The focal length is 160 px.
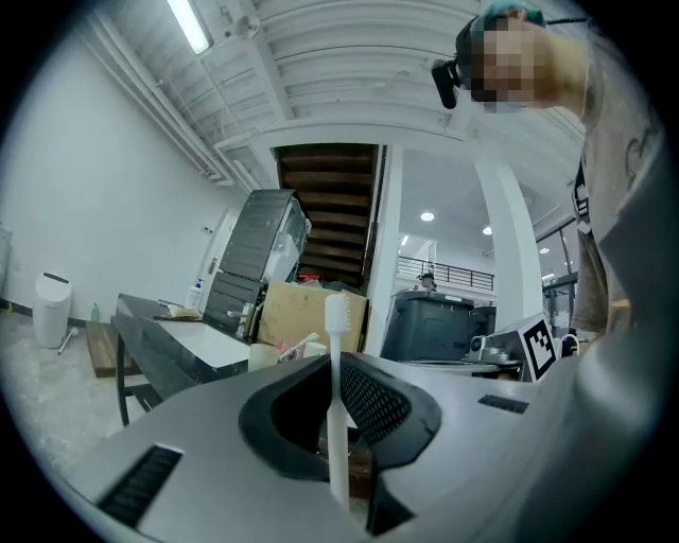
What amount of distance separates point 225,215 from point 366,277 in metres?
2.773

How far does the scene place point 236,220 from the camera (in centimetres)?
274.6

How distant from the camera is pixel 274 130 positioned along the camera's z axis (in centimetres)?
127.6

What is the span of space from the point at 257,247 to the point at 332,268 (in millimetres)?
1576

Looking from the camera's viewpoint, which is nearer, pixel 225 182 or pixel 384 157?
pixel 384 157

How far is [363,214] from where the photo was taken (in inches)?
80.01

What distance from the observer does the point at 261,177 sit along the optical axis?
2.142m

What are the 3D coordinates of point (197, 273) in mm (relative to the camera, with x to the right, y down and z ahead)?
(-2368, 19, 2157)

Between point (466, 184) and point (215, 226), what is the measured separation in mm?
5664

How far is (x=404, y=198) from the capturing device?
440.2 centimetres

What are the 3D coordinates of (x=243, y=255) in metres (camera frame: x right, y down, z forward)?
(-0.775, -0.136, 1.171)

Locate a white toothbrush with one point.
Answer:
(336,425)

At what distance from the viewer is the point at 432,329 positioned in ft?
3.017

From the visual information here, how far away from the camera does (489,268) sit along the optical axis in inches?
222.52

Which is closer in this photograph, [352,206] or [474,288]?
[352,206]

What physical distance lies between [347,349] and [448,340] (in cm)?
71.0

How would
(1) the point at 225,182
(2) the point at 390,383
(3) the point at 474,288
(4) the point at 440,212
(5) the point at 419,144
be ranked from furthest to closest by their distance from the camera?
(3) the point at 474,288, (4) the point at 440,212, (1) the point at 225,182, (5) the point at 419,144, (2) the point at 390,383

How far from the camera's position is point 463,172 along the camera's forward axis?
9.535 ft
